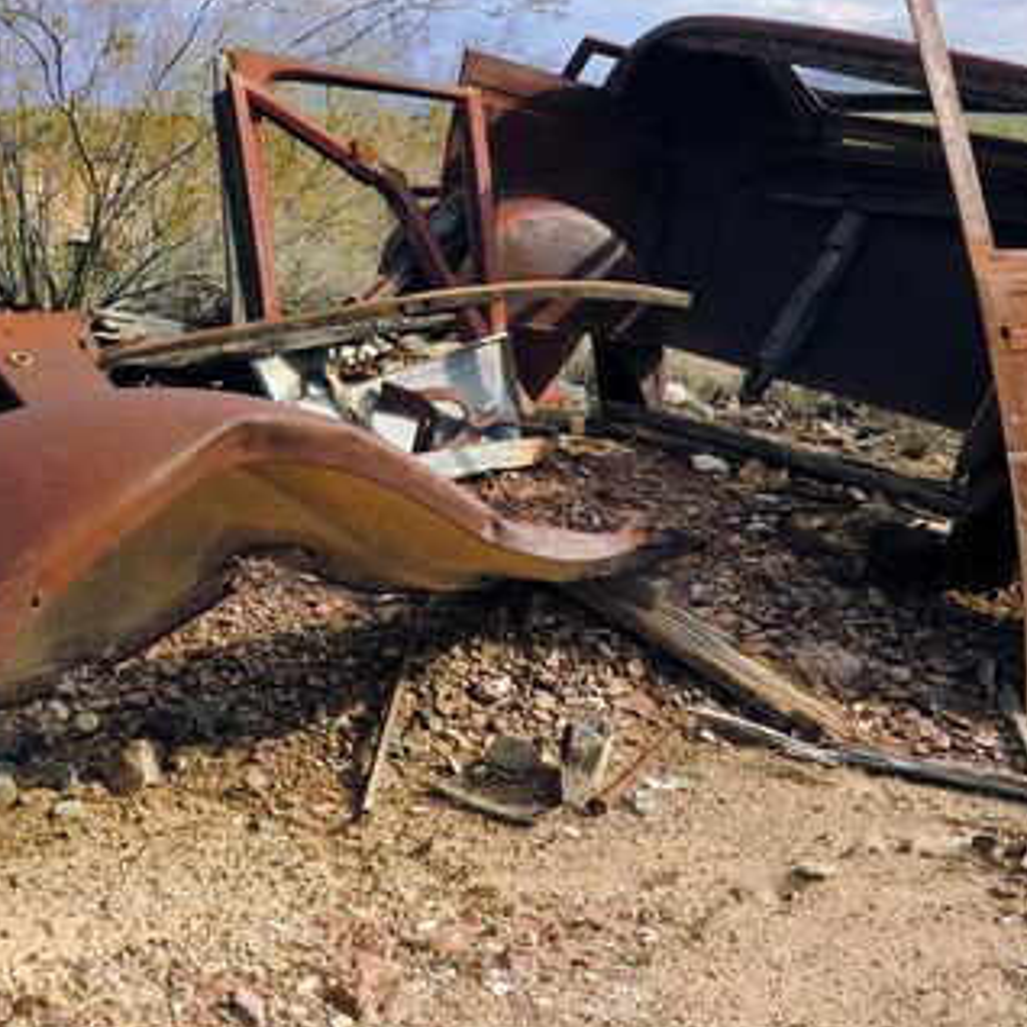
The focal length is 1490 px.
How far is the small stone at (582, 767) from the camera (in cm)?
302.1
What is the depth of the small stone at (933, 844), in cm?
288.1
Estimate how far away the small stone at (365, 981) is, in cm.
222.9
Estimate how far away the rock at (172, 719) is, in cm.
320.9
